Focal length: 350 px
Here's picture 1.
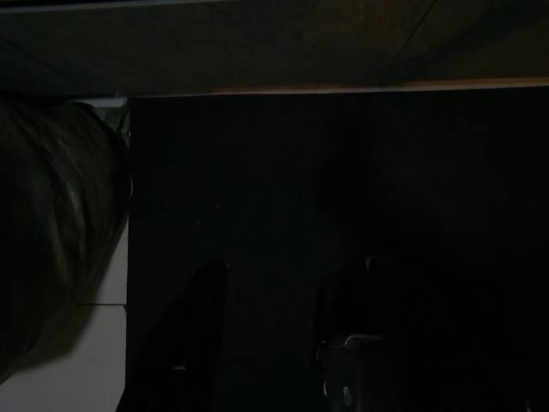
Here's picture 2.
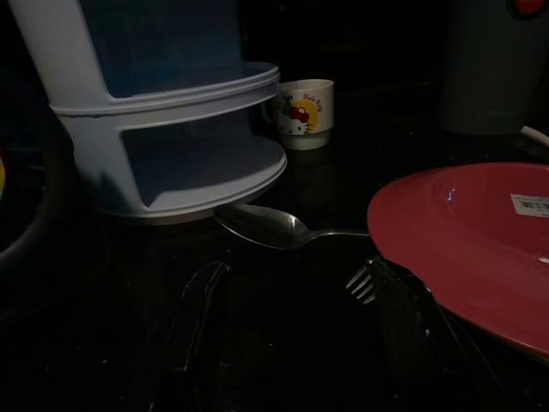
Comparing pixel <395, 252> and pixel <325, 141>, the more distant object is pixel <325, 141>.
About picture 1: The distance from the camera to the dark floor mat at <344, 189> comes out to sixty-two centimetres.
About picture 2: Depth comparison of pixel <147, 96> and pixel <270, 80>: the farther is pixel <270, 80>.
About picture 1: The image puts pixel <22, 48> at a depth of forty-one centimetres.
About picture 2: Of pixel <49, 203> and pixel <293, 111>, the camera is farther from pixel <293, 111>.
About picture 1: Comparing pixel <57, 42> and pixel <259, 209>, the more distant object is pixel <259, 209>.
